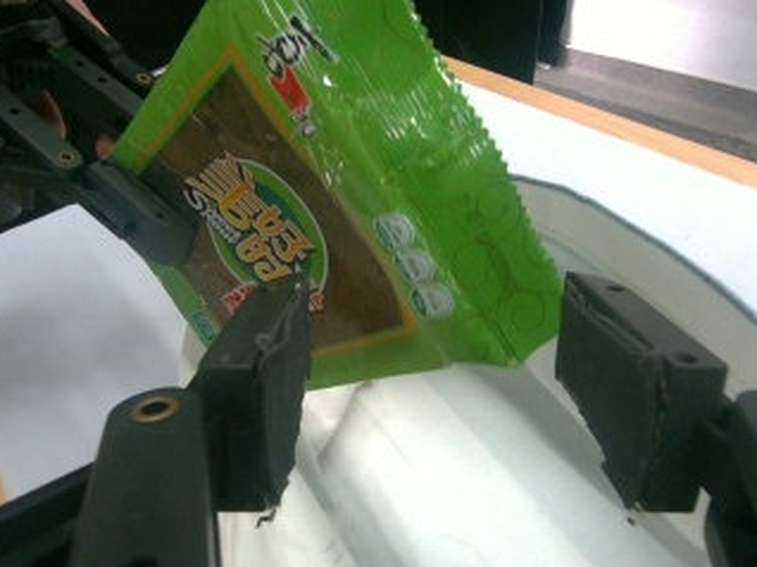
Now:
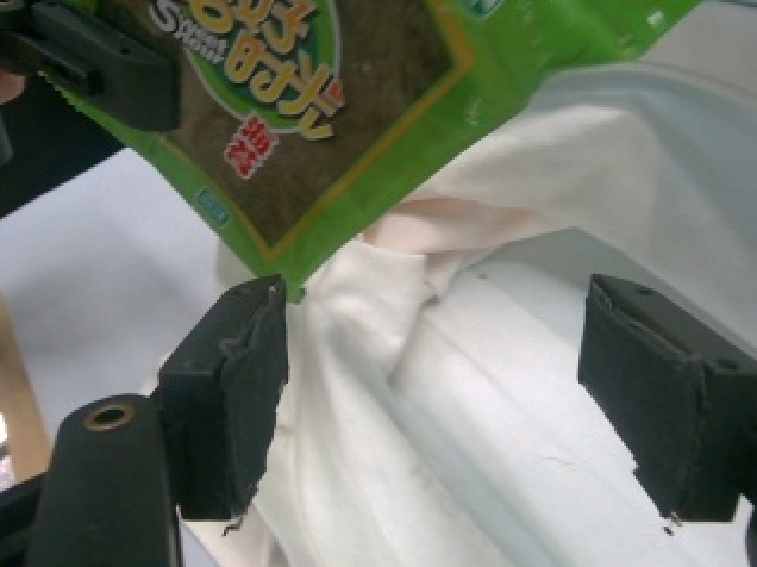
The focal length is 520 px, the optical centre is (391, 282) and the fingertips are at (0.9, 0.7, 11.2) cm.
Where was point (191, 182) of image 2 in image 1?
[190, 303]
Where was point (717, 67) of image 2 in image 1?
[588, 245]
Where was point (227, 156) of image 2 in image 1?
[224, 299]
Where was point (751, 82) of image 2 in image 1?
[610, 262]
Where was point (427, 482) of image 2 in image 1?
[338, 557]
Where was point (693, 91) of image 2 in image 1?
[574, 255]
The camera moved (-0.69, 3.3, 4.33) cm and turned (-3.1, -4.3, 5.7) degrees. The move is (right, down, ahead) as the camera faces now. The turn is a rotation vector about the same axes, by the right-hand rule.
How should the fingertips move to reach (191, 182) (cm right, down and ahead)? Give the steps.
Match in image 1: (190, 303)
Lens distortion: small
With the camera's turn undone = (190, 303) rotated by (3.1, 4.3, -5.7) degrees = (236, 292)
Parallax in y = 292 - 182 = 110 px
Pixels from centre = 292 - 282 = 10 px
Depth = (focal length · move down - pixels from centre · move ahead) / parallax = (520 · 3.3 - 10 · 4.33) / 110 = (1716 - 43.3) / 110 = 1672.7 / 110 = 15.2 cm
Right of the camera = (x - centre x) · depth / focal length = (191 - 391) · 15.2 / 520 = -5.8 cm
Down from the camera = (y - centre y) · depth / focal length = (182 - 282) · 15.2 / 520 = -2.9 cm
Offset = (right, down, depth) - fingertips = (-5.8, -2.9, 15.2) - (0.9, 0.7, 11.2) = (-6.7, -3.6, 4.0) cm
If I closed now, would that point be between the fingertips? no
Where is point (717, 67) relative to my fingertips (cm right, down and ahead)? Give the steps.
Match in image 1: (588, 245)
Lens distortion: small
With the camera's turn undone = (588, 245) rotated by (3.1, 4.3, -5.7) degrees = (629, 193)
Parallax in y = 193 - 67 = 126 px
Pixels from centre = 193 - 282 = -89 px
Depth = (focal length · move down - pixels from centre · move ahead) / parallax = (520 · 3.3 - (-89) · 4.33) / 126 = (1716 - (-385.37)) / 126 = 2101.37 / 126 = 16.7 cm
Right of the camera ≈ 10.6 cm
Down from the camera ≈ -7.0 cm
Offset = (right, down, depth) - fingertips = (10.6, -7.0, 16.7) - (0.9, 0.7, 11.2) = (9.7, -7.7, 5.5) cm
If I closed now, would that point be between the fingertips? no
